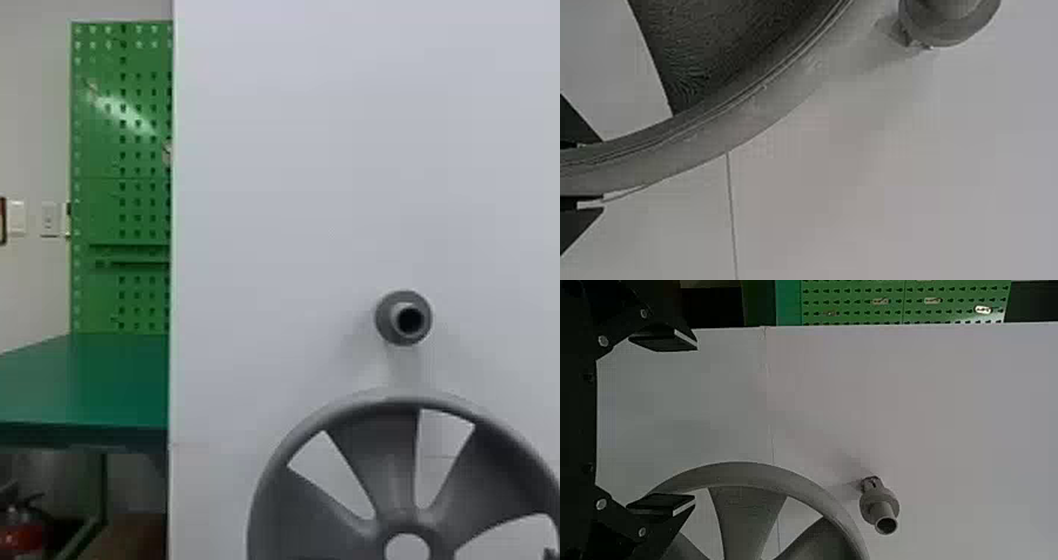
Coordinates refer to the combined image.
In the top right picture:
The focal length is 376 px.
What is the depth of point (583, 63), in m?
0.416
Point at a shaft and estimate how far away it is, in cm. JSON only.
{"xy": [953, 4], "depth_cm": 25.2}
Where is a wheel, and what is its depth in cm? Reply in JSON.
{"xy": [689, 141], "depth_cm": 10.8}
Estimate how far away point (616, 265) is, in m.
0.423
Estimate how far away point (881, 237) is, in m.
0.369
